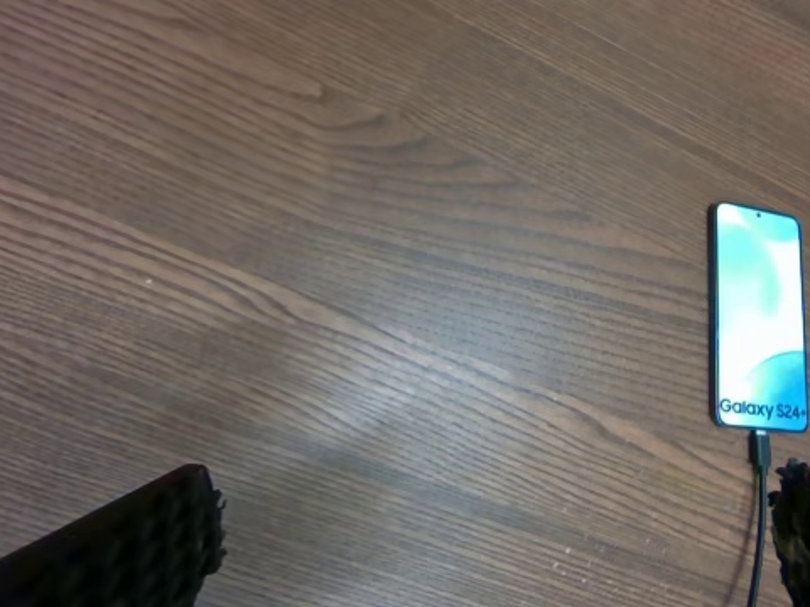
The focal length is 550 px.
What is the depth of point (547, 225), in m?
0.354
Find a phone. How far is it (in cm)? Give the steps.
Location: (760, 402)
Opposite edges: (760, 209), (760, 429)
Apparent size = 429 - 209 = 220 px
True size: about 15.6 cm
Depth = focal length * true size / apparent size = 550 * 15.6 / 220 = 39.0 cm
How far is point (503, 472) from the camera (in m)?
0.316
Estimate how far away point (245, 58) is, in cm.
31.7
